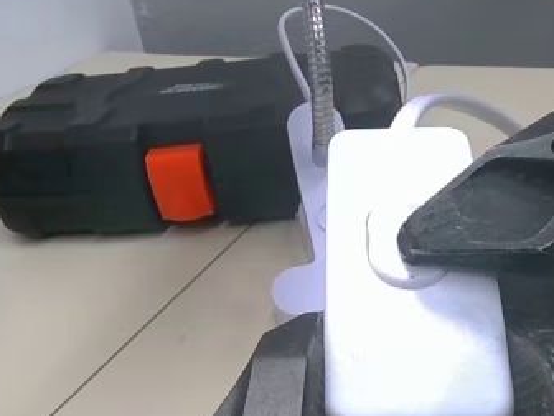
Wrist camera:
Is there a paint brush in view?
no
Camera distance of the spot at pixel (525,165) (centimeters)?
8.9 centimeters
